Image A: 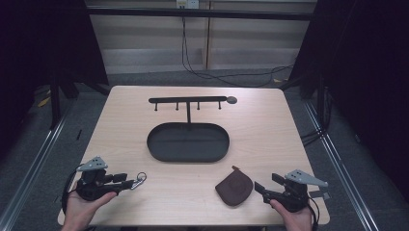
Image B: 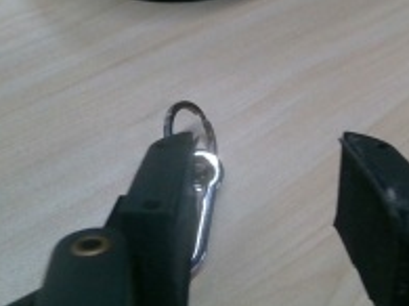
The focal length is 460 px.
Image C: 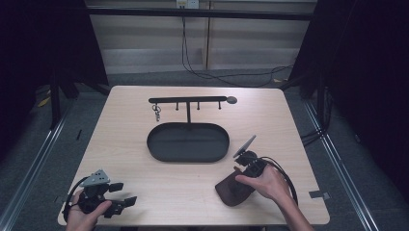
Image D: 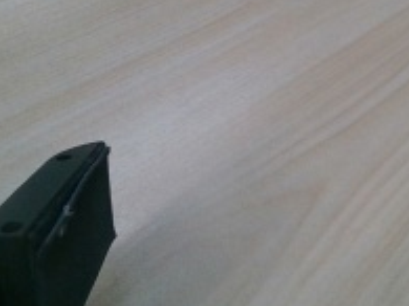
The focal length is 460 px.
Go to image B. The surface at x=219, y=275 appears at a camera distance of 16.2 cm.
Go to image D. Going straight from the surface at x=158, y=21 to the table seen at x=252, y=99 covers 4.7 cm.
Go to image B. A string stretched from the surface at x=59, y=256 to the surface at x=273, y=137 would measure 13.6 cm.
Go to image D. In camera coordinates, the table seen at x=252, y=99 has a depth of 16.6 cm.
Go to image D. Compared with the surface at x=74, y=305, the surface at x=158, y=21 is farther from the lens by 9.2 cm.
